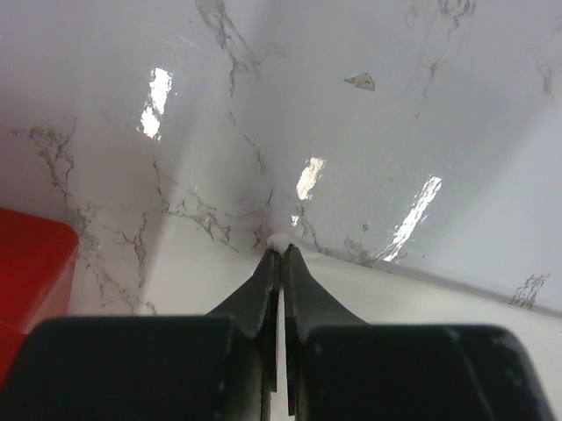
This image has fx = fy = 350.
Depth order question: does point (x=530, y=24) come after point (x=442, y=318) going away from the camera? Answer: no
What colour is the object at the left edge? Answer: Red
What's the depth of the red plastic crate located at (x=26, y=264) in this frame? Answer: 0.104 metres
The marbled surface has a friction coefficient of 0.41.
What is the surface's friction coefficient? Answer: 0.41
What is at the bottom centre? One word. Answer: Gripper
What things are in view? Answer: A dark two-fingered gripper, a red object at the left, and a pale marbled surface with a small chip-like piece on it.
